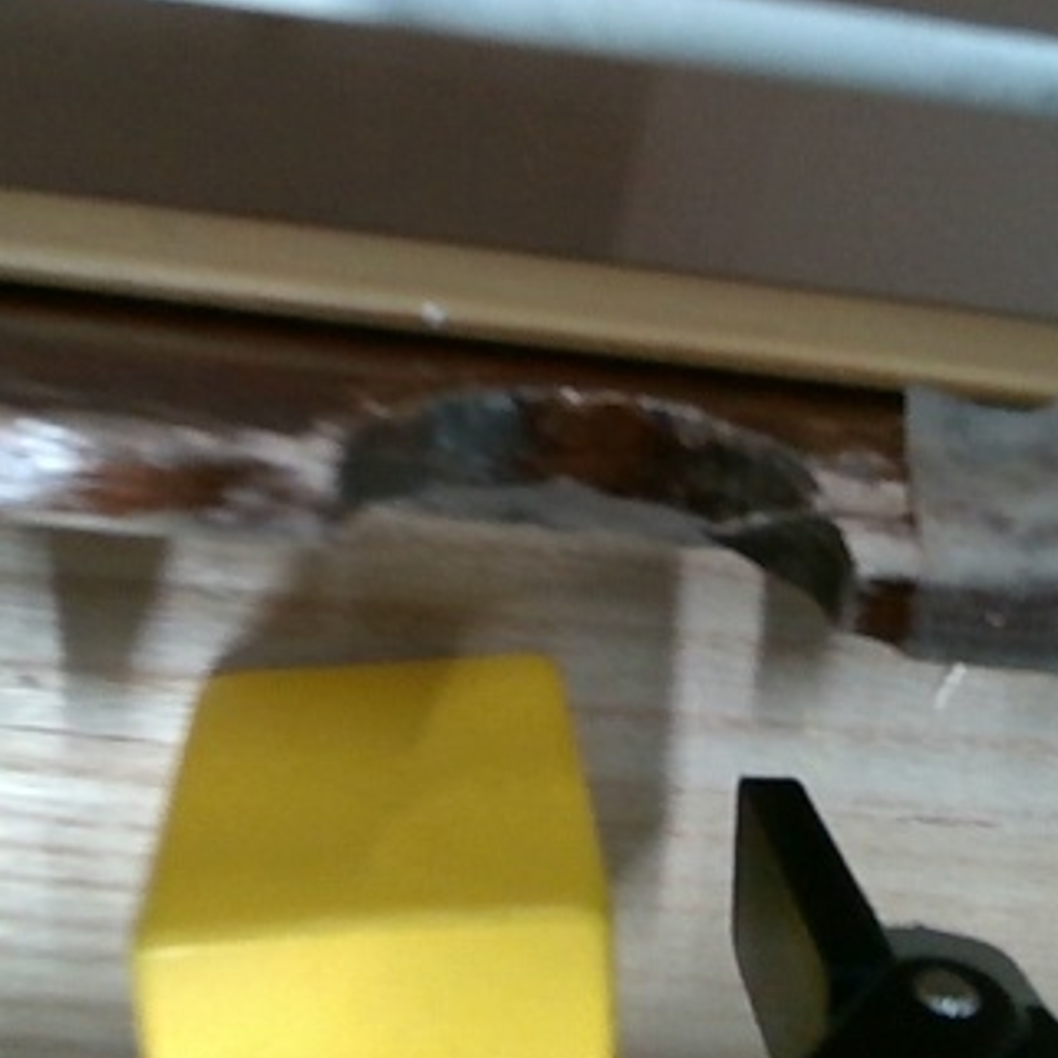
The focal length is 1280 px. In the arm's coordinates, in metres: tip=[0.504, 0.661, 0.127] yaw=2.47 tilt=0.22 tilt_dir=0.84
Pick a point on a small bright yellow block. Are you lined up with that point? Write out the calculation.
Small bright yellow block: pixel (370, 947)
Where the gripper would land: (372, 808)
Gap right in the picture ≈ 0.002 m
Gap up in the picture ≈ 0.012 m (as if seen from straight overhead; perspective puts the point's pixel below the landing spot)
Picture right, in the arm's axes = (cos(yaw), sin(yaw)) = (cos(2.47), sin(2.47)) = (-0.783, 0.622)
Picture up, in the arm's axes = (-sin(yaw), cos(yaw)) = (-0.622, -0.783)
Move = gap right × picture right + gap up × picture up = 0.002 × (-0.783, 0.622) + 0.012 × (-0.622, -0.783) = (-0.009, -0.008) m
Target = tip + move = (0.504, 0.661) + (-0.009, -0.008) = (0.495, 0.653) m
Distance to move = √((-0.009)² + (-0.008)²) = 0.012 m
Lined up (within 0.02 m)? 0.012 < 0.02, so yes
